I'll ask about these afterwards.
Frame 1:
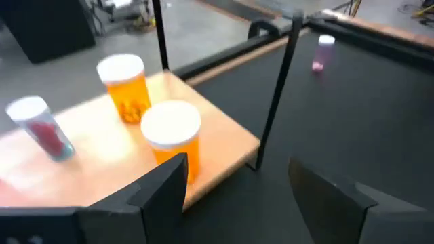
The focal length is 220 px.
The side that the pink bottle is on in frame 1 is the right.
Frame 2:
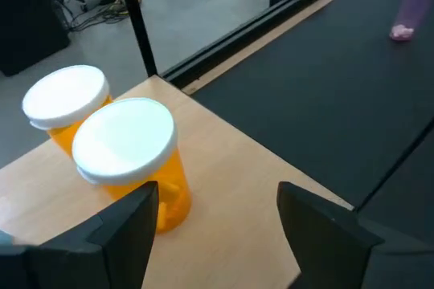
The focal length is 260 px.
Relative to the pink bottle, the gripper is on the left.
